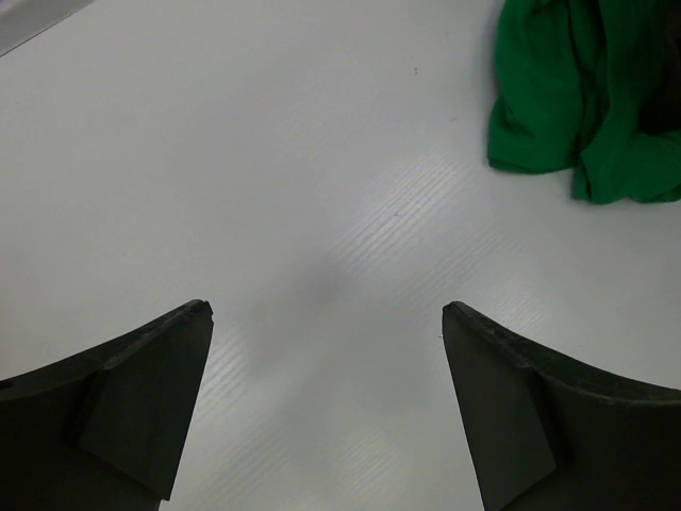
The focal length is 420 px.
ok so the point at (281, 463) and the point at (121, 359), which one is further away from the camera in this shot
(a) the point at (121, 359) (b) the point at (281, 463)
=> b
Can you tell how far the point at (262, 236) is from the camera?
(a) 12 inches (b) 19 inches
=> a
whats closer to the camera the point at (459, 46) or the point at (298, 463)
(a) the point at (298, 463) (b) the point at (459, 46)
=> a
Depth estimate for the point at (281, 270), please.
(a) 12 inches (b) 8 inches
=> a
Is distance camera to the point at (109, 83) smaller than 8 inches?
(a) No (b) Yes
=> a
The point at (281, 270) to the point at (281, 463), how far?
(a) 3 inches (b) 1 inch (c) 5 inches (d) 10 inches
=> c
